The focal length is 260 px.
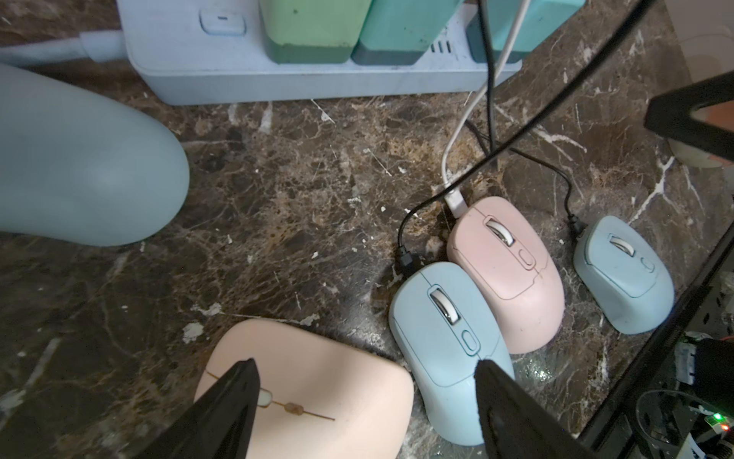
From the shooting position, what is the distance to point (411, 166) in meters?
0.18

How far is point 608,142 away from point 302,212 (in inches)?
12.39

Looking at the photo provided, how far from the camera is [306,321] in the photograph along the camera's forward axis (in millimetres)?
144

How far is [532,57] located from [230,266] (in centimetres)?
29.3

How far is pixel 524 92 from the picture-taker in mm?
224

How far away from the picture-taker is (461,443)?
0.14 m

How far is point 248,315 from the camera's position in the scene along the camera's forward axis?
13.4cm

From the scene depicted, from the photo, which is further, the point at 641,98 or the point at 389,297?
the point at 641,98

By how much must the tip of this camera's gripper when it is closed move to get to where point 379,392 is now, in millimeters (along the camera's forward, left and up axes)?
(36, -8, -27)

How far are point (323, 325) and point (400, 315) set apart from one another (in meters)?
0.04

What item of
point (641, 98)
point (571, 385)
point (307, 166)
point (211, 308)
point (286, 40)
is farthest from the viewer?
point (641, 98)

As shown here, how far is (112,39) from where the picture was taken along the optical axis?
11.0 centimetres

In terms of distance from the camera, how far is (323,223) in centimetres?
15.2

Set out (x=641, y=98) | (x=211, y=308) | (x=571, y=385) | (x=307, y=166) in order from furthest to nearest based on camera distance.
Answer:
(x=641, y=98)
(x=571, y=385)
(x=307, y=166)
(x=211, y=308)

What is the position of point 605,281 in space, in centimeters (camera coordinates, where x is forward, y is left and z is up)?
(20.4, -19.3, -3.9)

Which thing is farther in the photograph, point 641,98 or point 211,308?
point 641,98

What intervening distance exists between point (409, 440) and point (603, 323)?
20.9cm

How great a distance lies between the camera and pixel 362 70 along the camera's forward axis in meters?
0.14

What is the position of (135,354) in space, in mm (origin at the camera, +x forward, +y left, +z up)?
(117, 104, -53)

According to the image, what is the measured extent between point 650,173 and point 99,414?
19.04 inches

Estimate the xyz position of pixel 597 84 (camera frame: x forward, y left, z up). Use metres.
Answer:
(0.263, -0.241, 0.140)

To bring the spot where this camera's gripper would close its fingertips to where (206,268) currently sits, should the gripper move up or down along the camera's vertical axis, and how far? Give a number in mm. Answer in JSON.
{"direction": "up", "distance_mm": 32}

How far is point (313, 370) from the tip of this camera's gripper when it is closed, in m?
0.04

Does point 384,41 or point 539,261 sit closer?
point 384,41

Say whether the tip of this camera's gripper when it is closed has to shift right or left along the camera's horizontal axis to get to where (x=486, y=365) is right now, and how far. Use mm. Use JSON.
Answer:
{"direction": "right", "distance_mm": 42}

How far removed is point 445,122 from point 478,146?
0.03 meters

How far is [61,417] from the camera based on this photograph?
4.19 inches
